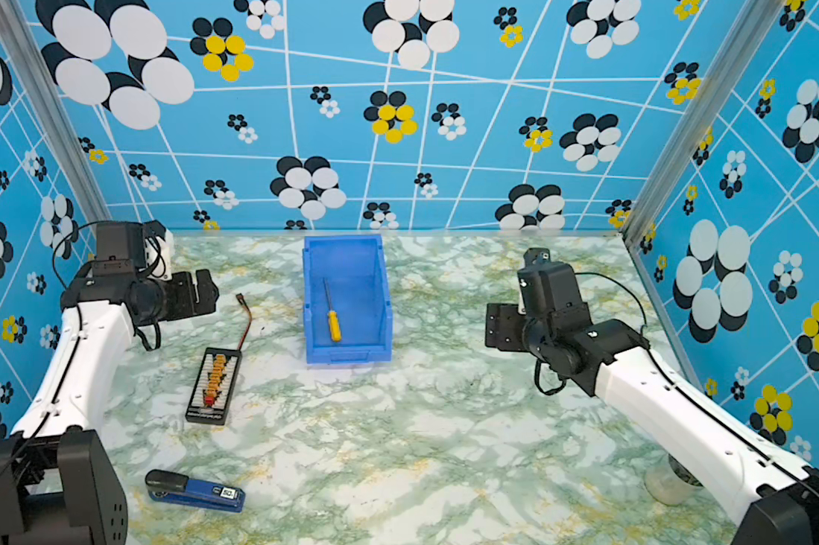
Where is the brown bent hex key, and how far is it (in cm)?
(238, 295), 111.5 cm
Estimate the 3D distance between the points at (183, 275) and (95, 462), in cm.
36.9
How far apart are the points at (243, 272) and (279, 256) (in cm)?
8.7
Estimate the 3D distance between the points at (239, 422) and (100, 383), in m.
0.45
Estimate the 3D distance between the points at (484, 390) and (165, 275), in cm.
58.5
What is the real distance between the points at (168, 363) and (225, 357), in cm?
11.1
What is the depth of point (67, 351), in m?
0.53
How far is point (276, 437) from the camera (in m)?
0.93
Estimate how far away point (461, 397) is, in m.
0.97
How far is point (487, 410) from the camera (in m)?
0.96
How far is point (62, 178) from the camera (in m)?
1.10
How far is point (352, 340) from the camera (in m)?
1.04
